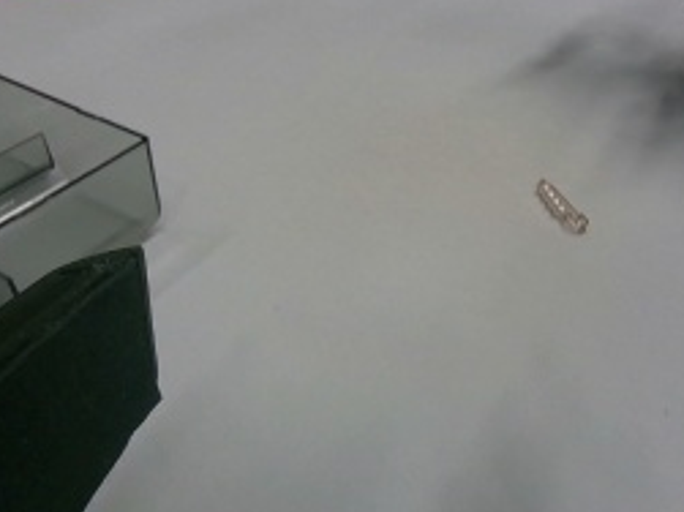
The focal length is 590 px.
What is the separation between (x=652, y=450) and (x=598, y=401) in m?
0.02

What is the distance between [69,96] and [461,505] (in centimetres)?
27.9

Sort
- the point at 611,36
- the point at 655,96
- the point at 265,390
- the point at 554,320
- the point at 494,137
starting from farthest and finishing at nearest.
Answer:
the point at 611,36
the point at 655,96
the point at 494,137
the point at 554,320
the point at 265,390

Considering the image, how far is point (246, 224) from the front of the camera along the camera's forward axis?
9.87 inches

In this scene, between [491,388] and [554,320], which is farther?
[554,320]

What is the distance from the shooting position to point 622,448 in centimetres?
18.1

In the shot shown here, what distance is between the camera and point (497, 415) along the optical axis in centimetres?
18.8

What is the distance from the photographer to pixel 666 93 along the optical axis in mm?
357

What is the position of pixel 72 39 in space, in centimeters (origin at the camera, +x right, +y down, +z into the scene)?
(-16.2, -13.1, 36.7)

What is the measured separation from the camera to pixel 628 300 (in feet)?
0.74

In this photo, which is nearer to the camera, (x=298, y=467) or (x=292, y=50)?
(x=298, y=467)

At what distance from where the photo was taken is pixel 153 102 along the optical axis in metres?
0.32

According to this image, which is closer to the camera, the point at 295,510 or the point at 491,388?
the point at 295,510

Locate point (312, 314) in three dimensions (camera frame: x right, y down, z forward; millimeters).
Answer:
(-10, 21, 216)

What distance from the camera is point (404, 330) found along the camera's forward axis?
212mm

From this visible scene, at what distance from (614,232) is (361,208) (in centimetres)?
11.4

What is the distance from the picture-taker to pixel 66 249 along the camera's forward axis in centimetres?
20.5

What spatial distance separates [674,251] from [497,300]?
92 mm

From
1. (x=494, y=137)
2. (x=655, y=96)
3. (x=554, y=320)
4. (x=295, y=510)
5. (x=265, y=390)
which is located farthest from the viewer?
(x=655, y=96)

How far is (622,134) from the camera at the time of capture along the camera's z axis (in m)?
0.32

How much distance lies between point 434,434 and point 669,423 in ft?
0.26

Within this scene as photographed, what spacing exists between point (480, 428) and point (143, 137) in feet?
0.50

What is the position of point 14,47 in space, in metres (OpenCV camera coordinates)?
(-0.189, -0.121, 0.355)
